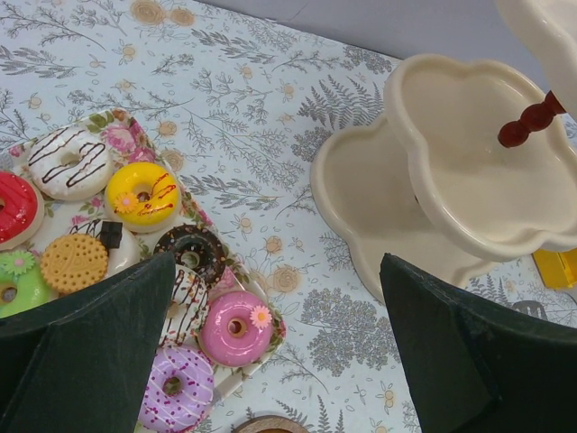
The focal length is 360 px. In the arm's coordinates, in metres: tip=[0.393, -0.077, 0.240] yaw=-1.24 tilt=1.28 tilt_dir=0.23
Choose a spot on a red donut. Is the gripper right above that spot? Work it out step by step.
Red donut: at (21, 198)
Spot straight below the gripper: (211, 313)
Error right in the image ≈ -0.165 m
Error up in the image ≈ 0.084 m
Image right, in the arm's axes = (cos(yaw), sin(yaw)) = (cos(-1.24), sin(-1.24)) = (0.325, -0.946)
Image up, in the arm's axes = (-sin(yaw), cos(yaw)) = (0.946, 0.325)
Move = error right · image right + error up · image up = -0.165 · (0.325, -0.946) + 0.084 · (0.946, 0.325) = (0.026, 0.183) m
Target = tip + move = (0.393, -0.077) + (0.026, 0.183) = (0.419, 0.106) m
Distance to move = √(0.026² + 0.183²) = 0.185 m
Lined up (within 0.02 m)? 0.185 ≥ 0.02, so no
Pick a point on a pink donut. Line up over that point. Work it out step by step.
Pink donut: at (231, 340)
Spot straight below the gripper: (211, 313)
Error right in the image ≈ 0.019 m
Error up in the image ≈ -0.021 m
Image right, in the arm's axes = (cos(yaw), sin(yaw)) = (cos(-1.24), sin(-1.24)) = (0.325, -0.946)
Image up, in the arm's axes = (-sin(yaw), cos(yaw)) = (0.946, 0.325)
Move = error right · image right + error up · image up = 0.019 · (0.325, -0.946) + (-0.021) · (0.946, 0.325) = (-0.014, -0.025) m
Target = tip + move = (0.393, -0.077) + (-0.014, -0.025) = (0.379, -0.102) m
Distance to move = √((-0.014)² + (-0.025)²) = 0.029 m
Already lined up (within 0.02 m)? 0.029 ≥ 0.02, so no
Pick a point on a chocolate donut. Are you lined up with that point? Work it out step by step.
Chocolate donut: at (196, 248)
Spot straight below the gripper: (211, 313)
Error right in the image ≈ -0.018 m
Error up in the image ≈ 0.059 m
Image right, in the arm's axes = (cos(yaw), sin(yaw)) = (cos(-1.24), sin(-1.24)) = (0.325, -0.946)
Image up, in the arm's axes = (-sin(yaw), cos(yaw)) = (0.946, 0.325)
Move = error right · image right + error up · image up = -0.018 · (0.325, -0.946) + 0.059 · (0.946, 0.325) = (0.050, 0.036) m
Target = tip + move = (0.393, -0.077) + (0.050, 0.036) = (0.443, -0.041) m
Distance to move = √(0.050² + 0.036²) = 0.062 m
Lined up (within 0.02 m)? 0.062 ≥ 0.02, so no
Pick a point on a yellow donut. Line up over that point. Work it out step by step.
Yellow donut: at (142, 196)
Spot straight below the gripper: (211, 313)
Error right in the image ≈ -0.072 m
Error up in the image ≈ 0.104 m
Image right, in the arm's axes = (cos(yaw), sin(yaw)) = (cos(-1.24), sin(-1.24)) = (0.325, -0.946)
Image up, in the arm's axes = (-sin(yaw), cos(yaw)) = (0.946, 0.325)
Move = error right · image right + error up · image up = -0.072 · (0.325, -0.946) + 0.104 · (0.946, 0.325) = (0.075, 0.102) m
Target = tip + move = (0.393, -0.077) + (0.075, 0.102) = (0.468, 0.025) m
Distance to move = √(0.075² + 0.102²) = 0.127 m
Already lined up (within 0.02 m)? 0.127 ≥ 0.02, so no
